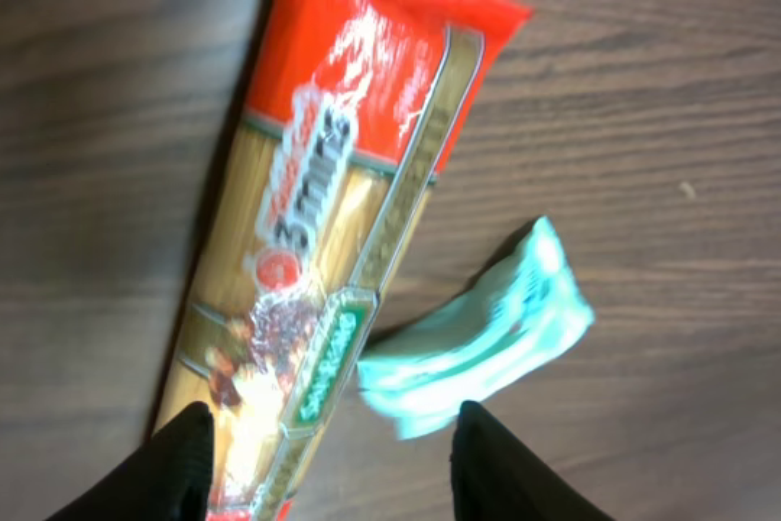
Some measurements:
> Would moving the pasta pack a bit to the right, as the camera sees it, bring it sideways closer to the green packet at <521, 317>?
yes
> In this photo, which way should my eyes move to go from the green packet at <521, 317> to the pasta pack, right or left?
left
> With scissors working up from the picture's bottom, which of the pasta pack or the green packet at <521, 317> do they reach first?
the green packet
